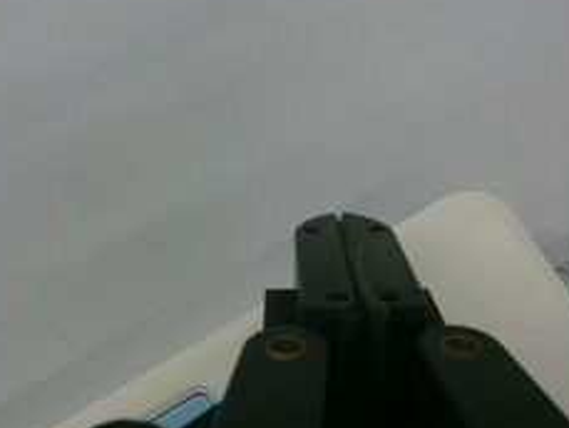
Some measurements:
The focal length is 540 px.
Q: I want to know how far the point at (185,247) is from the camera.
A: 16.2 centimetres
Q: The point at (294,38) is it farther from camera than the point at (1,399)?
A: yes
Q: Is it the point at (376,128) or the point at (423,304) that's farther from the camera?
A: the point at (376,128)
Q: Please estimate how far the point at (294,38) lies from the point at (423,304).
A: 12.3 centimetres
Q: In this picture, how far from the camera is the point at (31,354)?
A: 15.6 centimetres
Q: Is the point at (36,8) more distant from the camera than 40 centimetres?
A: no
